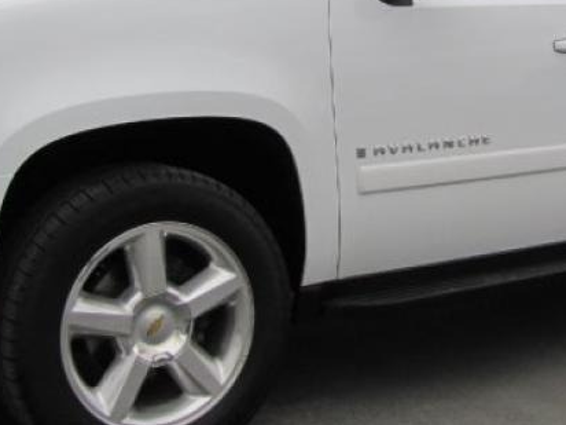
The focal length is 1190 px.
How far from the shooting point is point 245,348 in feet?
11.1

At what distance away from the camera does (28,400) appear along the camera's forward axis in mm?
3053

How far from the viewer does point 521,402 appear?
12.6 feet

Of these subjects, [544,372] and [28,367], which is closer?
[28,367]

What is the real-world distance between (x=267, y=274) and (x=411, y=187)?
0.54 metres

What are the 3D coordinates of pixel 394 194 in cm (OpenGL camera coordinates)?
(33, 5, -353)

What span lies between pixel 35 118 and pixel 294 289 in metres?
1.05

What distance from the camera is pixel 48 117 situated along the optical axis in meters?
2.97

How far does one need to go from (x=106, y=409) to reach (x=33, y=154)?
70 cm

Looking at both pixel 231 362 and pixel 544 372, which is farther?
pixel 544 372

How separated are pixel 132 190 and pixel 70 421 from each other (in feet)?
1.98

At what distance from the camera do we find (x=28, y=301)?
2.99 meters

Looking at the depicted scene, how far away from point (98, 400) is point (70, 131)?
0.72 meters

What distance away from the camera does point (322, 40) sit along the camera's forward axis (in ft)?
11.0

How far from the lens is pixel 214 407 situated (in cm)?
335

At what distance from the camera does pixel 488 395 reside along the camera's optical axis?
12.8 ft

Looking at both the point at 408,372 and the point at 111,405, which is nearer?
the point at 111,405

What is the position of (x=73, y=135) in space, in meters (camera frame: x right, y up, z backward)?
(-0.53, 0.20, -3.06)

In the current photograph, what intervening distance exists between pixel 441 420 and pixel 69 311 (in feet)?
4.14

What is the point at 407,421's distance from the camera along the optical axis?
12.1ft

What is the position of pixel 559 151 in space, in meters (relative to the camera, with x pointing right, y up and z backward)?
(0.91, 0.20, -3.83)
